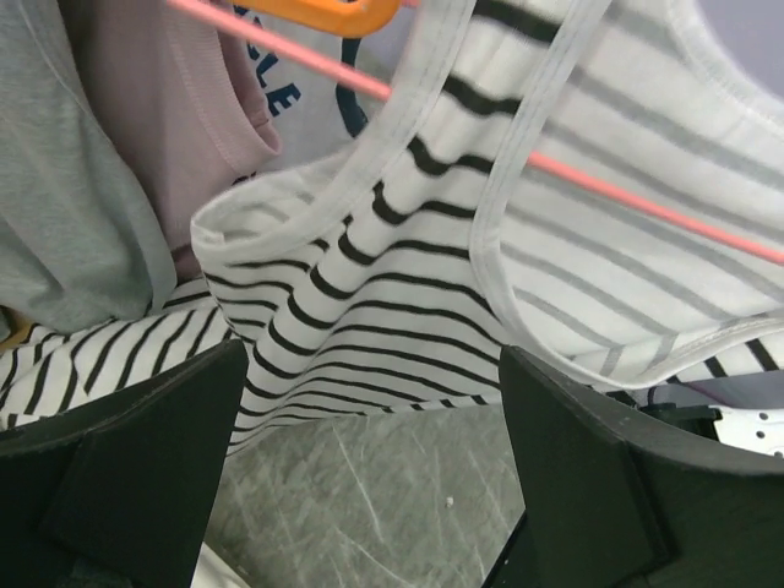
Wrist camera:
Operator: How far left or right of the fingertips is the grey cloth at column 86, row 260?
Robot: left 19.0 cm
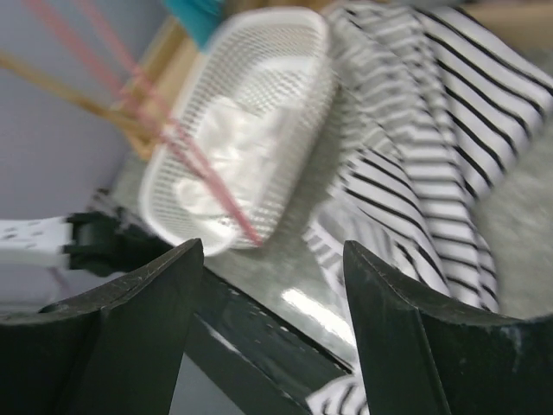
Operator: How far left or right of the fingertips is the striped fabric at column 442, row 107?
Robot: right 16.9 cm
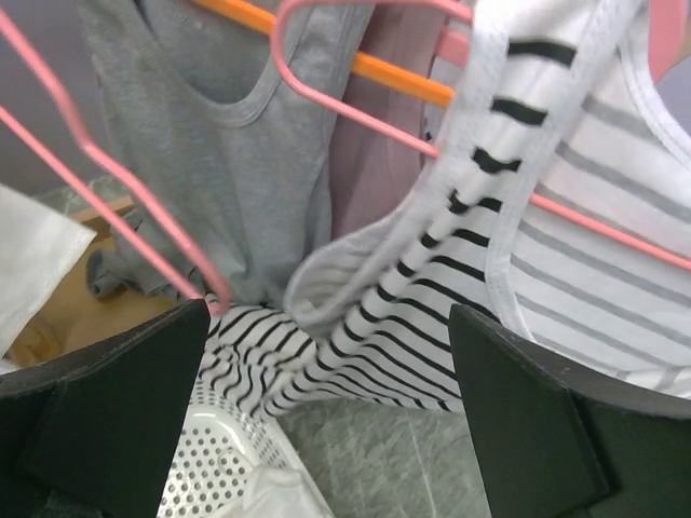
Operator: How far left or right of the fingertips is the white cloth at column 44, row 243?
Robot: left 14.4 cm
